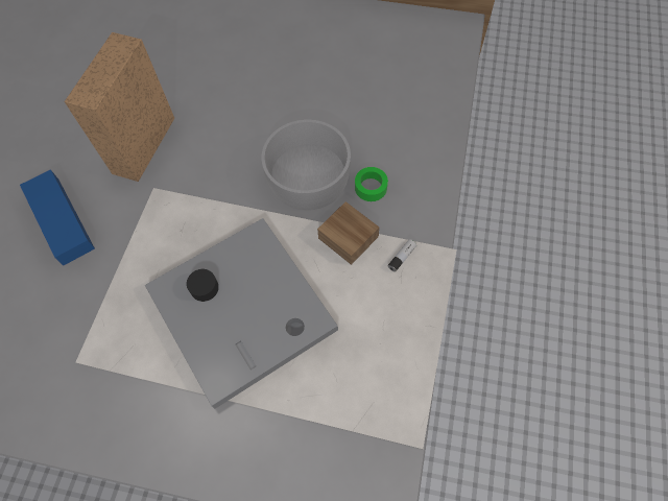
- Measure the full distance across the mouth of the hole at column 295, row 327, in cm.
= 2.4
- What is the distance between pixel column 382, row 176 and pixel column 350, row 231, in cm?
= 10.9
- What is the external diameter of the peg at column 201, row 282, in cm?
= 3.8
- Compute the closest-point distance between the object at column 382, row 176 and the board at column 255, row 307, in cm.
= 13.9
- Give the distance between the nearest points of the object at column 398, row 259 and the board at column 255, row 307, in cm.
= 10.7
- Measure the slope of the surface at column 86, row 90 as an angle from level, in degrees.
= 0
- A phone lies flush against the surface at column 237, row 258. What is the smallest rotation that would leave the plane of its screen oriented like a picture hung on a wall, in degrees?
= 90
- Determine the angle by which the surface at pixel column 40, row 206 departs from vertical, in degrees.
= 90
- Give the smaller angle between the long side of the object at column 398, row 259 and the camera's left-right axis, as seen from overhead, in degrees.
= 52
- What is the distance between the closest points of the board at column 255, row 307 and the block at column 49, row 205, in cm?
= 11.0
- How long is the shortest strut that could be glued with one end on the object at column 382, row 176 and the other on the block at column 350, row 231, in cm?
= 3.3
